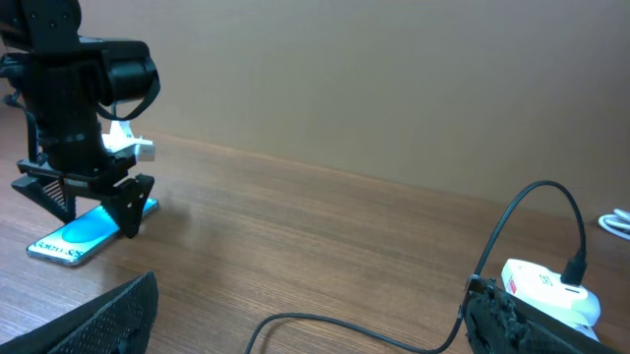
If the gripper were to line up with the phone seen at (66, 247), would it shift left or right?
To reach the phone seen at (66, 247), the hand has to go left.
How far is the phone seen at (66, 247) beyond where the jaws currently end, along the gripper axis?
The gripper's remaining advance to be level with the phone seen at (66, 247) is 21.7cm.
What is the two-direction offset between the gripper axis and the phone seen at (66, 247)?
The sideways and vertical offset from the gripper's axis to the phone seen at (66, 247) is 27.8cm left and 15.0cm down.
